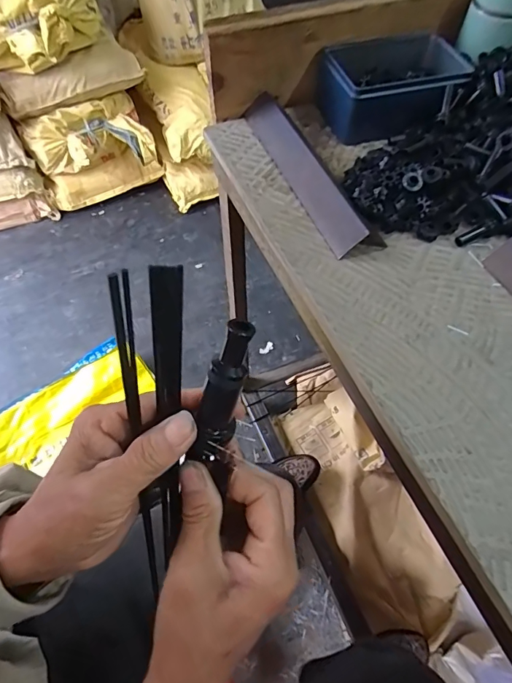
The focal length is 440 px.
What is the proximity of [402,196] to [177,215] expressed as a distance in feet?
4.390

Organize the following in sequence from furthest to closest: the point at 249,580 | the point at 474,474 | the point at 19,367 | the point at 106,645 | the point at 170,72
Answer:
the point at 170,72, the point at 19,367, the point at 106,645, the point at 474,474, the point at 249,580

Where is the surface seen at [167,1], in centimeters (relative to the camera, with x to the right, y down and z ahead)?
(-28.1, -108.1, 138.4)

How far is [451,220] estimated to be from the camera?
16.01 inches

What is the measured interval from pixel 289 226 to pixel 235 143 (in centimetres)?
14.3

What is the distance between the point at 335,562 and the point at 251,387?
0.416m

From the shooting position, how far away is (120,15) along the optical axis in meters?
1.709

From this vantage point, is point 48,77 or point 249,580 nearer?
point 249,580

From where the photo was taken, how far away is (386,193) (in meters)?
0.407

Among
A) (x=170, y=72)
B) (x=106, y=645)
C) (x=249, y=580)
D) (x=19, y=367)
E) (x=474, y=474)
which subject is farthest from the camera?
(x=170, y=72)

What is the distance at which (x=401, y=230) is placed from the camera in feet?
1.361

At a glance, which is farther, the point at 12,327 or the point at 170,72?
the point at 170,72

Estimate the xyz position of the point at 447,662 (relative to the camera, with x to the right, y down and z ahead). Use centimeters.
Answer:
(35.7, 59.9, 81.2)

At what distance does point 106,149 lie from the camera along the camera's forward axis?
1511 mm

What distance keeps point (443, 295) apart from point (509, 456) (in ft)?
0.463

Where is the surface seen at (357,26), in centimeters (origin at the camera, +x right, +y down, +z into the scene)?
(11.3, -35.0, 48.5)

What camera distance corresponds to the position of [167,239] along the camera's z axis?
1.563 meters

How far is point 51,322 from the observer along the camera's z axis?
1.361 metres

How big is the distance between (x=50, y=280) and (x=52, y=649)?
1.289 m

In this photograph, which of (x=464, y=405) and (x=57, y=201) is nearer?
(x=464, y=405)

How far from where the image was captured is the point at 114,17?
5.563 feet

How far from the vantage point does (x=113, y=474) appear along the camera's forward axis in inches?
8.06

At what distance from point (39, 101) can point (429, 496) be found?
1.541 metres
